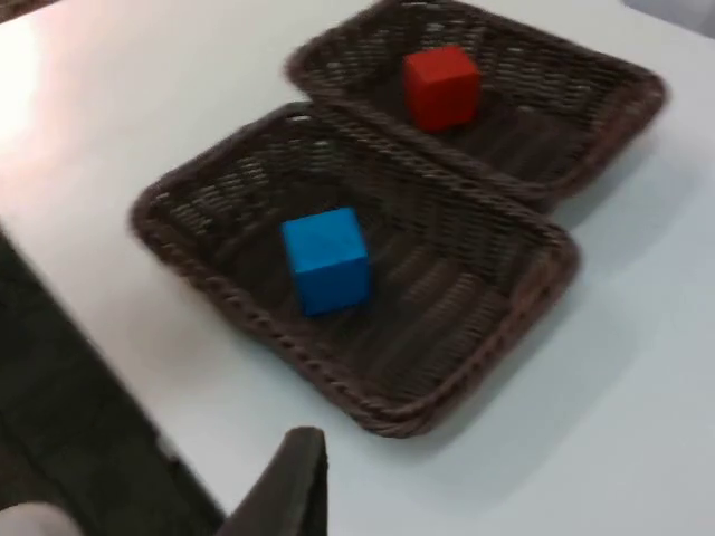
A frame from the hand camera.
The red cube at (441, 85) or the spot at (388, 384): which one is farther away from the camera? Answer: The red cube at (441, 85).
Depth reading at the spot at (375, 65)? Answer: Roughly 66.7 centimetres.
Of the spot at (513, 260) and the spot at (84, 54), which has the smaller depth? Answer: The spot at (513, 260).
